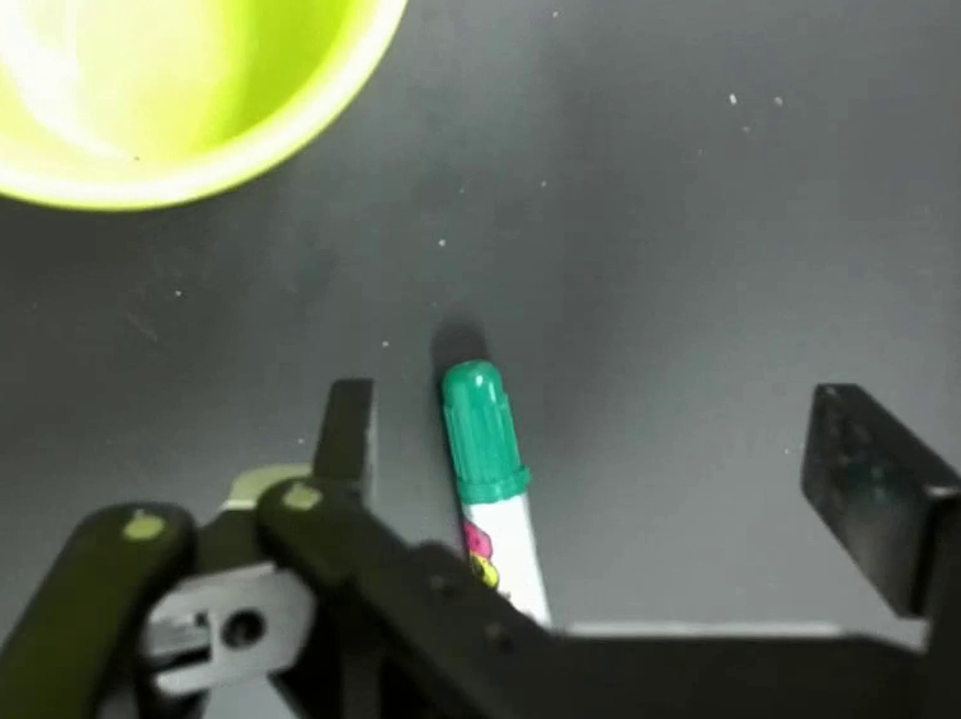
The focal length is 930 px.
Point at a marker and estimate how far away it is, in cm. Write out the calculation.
Pixel: (491, 474)
Endpoints: (459, 501), (526, 490)
Size in pixels = √((526 − 459)² + (501 − 490)²) = 68 px
Real size ≈ 1.7 cm
Distance from the camera = focal length × real size ÷ size in pixels = 930 × 1.7 ÷ 68 = 23.2 cm
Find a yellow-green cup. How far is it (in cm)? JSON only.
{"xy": [97, 22], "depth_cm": 20.8}
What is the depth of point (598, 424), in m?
0.249
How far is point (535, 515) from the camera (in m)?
0.250
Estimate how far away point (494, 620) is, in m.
0.089
